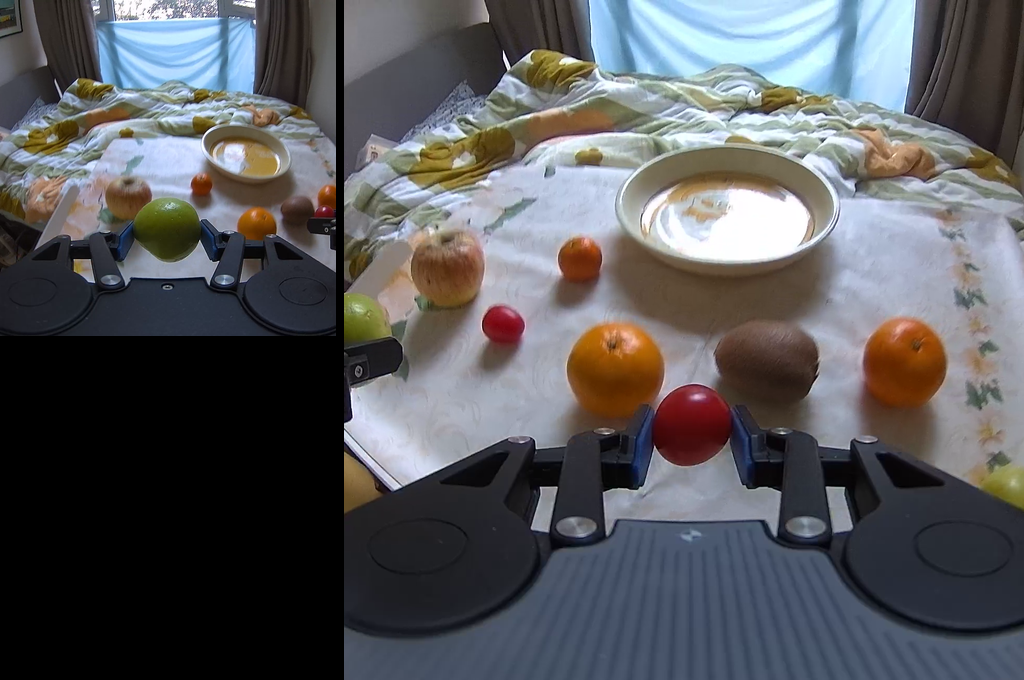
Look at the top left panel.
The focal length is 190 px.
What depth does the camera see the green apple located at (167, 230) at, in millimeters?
I'd estimate 113 millimeters.

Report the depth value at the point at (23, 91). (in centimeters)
Its depth is about 101.1 centimeters.

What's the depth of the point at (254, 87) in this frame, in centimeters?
I'd estimate 135.7 centimeters.

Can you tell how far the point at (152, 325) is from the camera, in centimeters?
Around 3.9 centimeters.

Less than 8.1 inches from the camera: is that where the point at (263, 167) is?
no

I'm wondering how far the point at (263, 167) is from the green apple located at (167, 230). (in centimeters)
approx 31.8 centimeters

